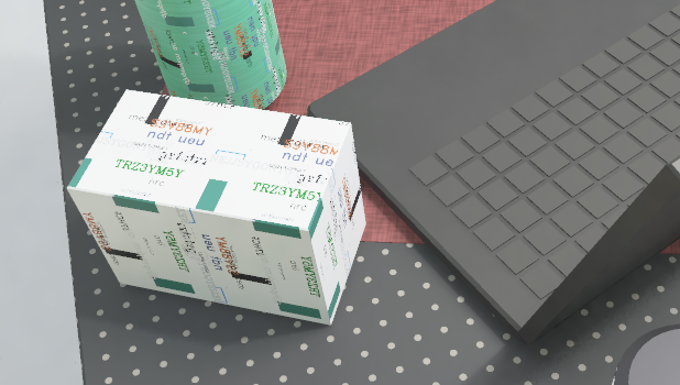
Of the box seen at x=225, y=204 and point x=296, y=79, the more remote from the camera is point x=296, y=79.
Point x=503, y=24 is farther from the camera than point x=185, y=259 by 12 cm.
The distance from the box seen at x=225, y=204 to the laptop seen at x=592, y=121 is 23 cm.
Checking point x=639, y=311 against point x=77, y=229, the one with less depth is point x=639, y=311.
